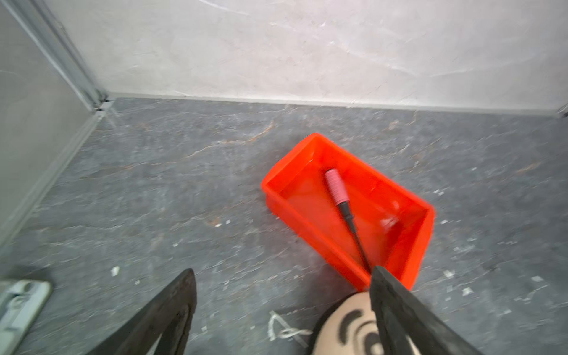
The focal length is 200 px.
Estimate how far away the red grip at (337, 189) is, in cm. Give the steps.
True size ≈ 5.2 cm
Edges: (330, 169), (342, 202)
Size in the image = √((342 − 330)² + (202 − 169)²) = 35 px
Distance from the camera = focal length × true size / size in the image = 200 × 5.2 / 35 = 29.7 cm
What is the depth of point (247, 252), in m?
0.271
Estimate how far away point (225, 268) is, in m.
0.259
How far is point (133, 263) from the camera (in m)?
0.255
